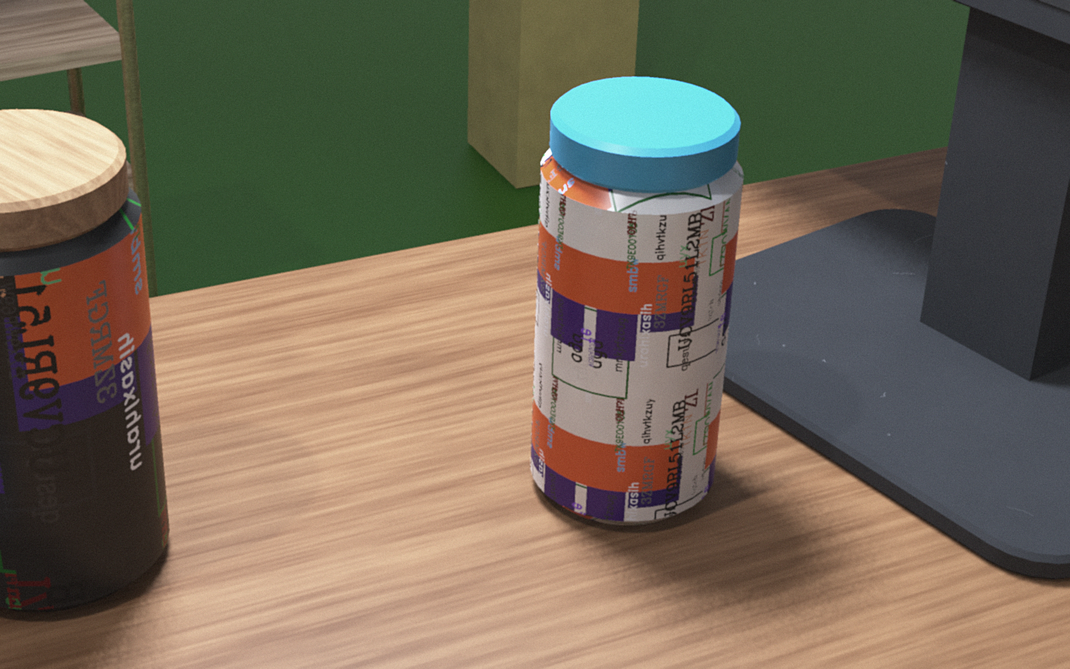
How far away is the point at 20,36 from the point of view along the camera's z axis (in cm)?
178.1

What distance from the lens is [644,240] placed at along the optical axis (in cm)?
55.4

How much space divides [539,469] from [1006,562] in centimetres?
15.8

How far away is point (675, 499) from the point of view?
60.8 centimetres

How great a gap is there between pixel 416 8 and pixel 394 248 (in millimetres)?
1014

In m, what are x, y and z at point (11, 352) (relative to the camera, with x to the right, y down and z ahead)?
(-0.148, 0.005, 0.512)

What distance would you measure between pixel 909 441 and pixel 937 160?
271 millimetres

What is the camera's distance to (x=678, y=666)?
1.818 feet

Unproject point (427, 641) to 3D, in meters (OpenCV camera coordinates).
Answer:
(-0.033, 0.095, 0.560)

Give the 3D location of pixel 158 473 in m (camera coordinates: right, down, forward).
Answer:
(-0.119, 0.044, 0.573)

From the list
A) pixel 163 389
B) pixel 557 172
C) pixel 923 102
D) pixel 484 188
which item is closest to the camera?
pixel 557 172

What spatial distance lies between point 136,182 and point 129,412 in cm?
134.4

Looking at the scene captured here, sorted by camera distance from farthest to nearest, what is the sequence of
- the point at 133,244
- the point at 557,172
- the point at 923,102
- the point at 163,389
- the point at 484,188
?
the point at 923,102, the point at 484,188, the point at 163,389, the point at 557,172, the point at 133,244

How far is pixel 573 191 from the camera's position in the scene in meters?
0.558

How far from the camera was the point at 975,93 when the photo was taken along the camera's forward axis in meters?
0.665

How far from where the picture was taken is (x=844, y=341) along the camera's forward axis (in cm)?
70.7

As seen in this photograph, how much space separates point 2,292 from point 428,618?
0.167 metres

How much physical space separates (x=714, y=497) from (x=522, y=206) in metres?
2.210

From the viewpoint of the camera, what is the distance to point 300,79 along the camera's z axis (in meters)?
3.237

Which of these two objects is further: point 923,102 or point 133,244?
point 923,102

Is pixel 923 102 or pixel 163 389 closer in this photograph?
pixel 163 389

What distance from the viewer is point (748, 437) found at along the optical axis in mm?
664
